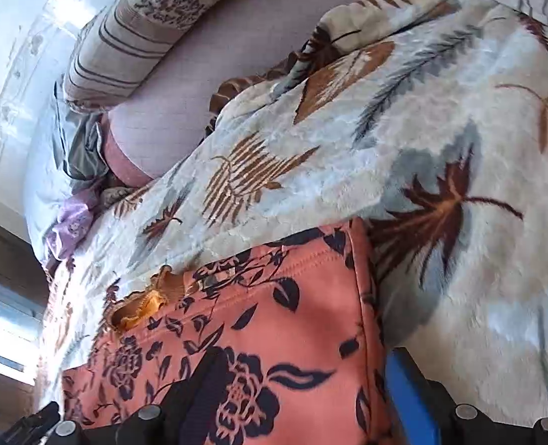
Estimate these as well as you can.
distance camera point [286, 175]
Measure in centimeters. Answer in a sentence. The estimated depth of point [286, 175] from the camera is 30.7 cm.
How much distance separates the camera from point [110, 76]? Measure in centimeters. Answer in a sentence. In this image, the depth of point [110, 76] is roughly 43.5 cm.
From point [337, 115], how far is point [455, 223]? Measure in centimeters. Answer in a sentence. distance from point [337, 115] to point [455, 223] is roughly 19.2 cm
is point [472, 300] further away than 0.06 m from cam yep
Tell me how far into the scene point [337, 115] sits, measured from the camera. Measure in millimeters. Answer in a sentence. Looking through the camera, point [337, 115] is about 314 mm away.
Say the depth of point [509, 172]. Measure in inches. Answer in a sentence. Point [509, 172] appears at a camera distance of 6.0 in.
